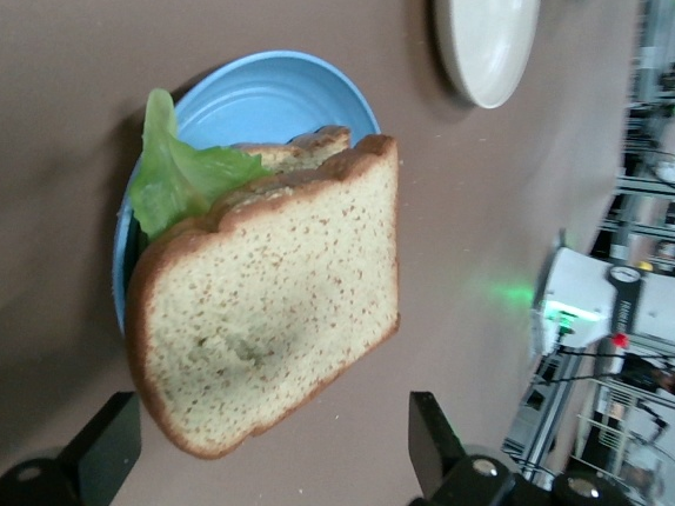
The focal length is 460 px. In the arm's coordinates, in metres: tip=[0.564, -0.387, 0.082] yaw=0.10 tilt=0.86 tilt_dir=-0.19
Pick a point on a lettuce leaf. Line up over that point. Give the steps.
Lettuce leaf: pixel (179, 181)
Spot straight below the gripper: (231, 373)
Offset right in the picture ~ -0.004 m
Offset up in the picture ~ 0.075 m
Picture right, in the arm's axes = (cos(yaw), sin(yaw)) = (cos(0.10), sin(0.10)) = (0.995, 0.100)
Picture up, in the arm's axes = (-sin(yaw), cos(yaw)) = (-0.100, 0.995)
Move = offset right * picture right + offset up * picture up = -0.004 * (0.995, 0.100) + 0.075 * (-0.100, 0.995) = (-0.011, 0.074) m
Target = tip + move = (0.564, -0.387) + (-0.011, 0.074) = (0.553, -0.313) m
Distance to move = sqrt((-0.011)**2 + 0.074**2) = 0.075 m
Lined up already (within 0.02 m)? 0.075 >= 0.02, so no
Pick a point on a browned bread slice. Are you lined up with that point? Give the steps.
Browned bread slice: pixel (262, 294)
Spot straight below the gripper: (231, 373)
Offset right in the picture ~ 0.019 m
Offset up in the picture ~ 0.026 m
Picture right, in the arm's axes = (cos(yaw), sin(yaw)) = (cos(0.10), sin(0.10)) = (0.995, 0.100)
Picture up, in the arm's axes = (-sin(yaw), cos(yaw)) = (-0.100, 0.995)
Move = offset right * picture right + offset up * picture up = 0.019 * (0.995, 0.100) + 0.026 * (-0.100, 0.995) = (0.016, 0.028) m
Target = tip + move = (0.564, -0.387) + (0.016, 0.028) = (0.580, -0.359) m
Distance to move = sqrt(0.016**2 + 0.028**2) = 0.032 m
Lined up (within 0.02 m)? 0.032 >= 0.02, so no
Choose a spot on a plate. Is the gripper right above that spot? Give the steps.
Plate: pixel (271, 97)
Spot straight below the gripper: (231, 373)
Offset right in the picture ~ 0.083 m
Offset up in the picture ~ 0.102 m
Picture right, in the arm's axes = (cos(yaw), sin(yaw)) = (cos(0.10), sin(0.10)) = (0.995, 0.100)
Picture up, in the arm's axes = (-sin(yaw), cos(yaw)) = (-0.100, 0.995)
Move = offset right * picture right + offset up * picture up = 0.083 * (0.995, 0.100) + 0.102 * (-0.100, 0.995) = (0.072, 0.110) m
Target = tip + move = (0.564, -0.387) + (0.072, 0.110) = (0.636, -0.277) m
Distance to move = sqrt(0.072**2 + 0.110**2) = 0.131 m
Lined up (within 0.02 m)? 0.131 >= 0.02, so no
